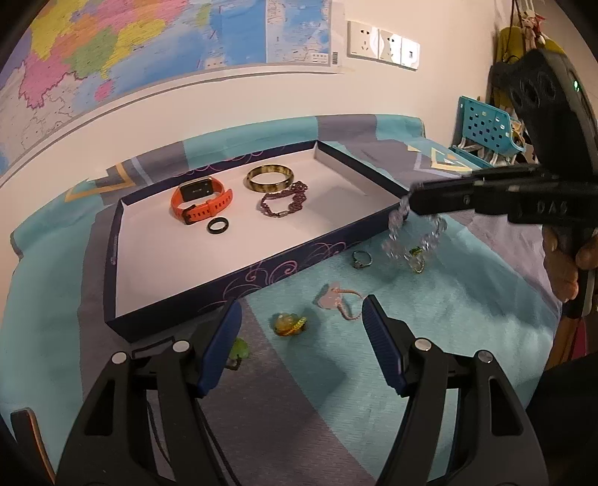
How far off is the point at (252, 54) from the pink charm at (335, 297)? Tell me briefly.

Around 387mm, point to point.

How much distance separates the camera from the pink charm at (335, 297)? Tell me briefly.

167mm, roughly.

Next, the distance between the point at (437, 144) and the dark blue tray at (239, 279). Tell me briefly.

Somewhere around 568mm.

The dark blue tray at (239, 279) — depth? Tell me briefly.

Maybe 150mm.

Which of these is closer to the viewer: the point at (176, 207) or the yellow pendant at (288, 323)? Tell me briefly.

The yellow pendant at (288, 323) is in front.

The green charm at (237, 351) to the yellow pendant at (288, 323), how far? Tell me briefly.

I get 38mm.

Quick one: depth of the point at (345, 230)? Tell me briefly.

It's roughly 183mm from the lens.

